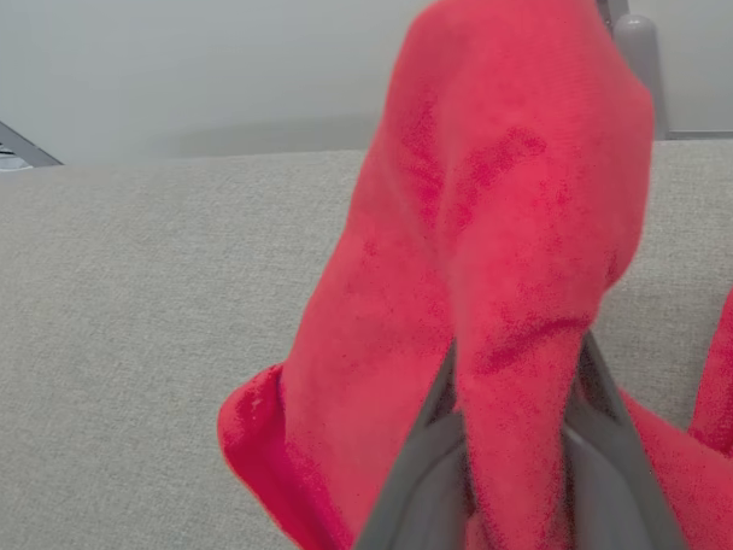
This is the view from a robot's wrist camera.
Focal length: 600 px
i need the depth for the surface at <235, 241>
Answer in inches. 16.5 inches from the camera.
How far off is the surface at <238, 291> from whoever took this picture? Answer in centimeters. Looks like 38.7 centimeters.
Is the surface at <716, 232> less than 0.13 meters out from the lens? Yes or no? no
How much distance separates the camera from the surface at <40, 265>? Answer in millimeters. Maybe 515 millimeters.
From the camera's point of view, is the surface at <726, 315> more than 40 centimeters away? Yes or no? no
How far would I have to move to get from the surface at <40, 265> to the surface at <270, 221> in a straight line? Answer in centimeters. Straight line: 20.7 centimeters.
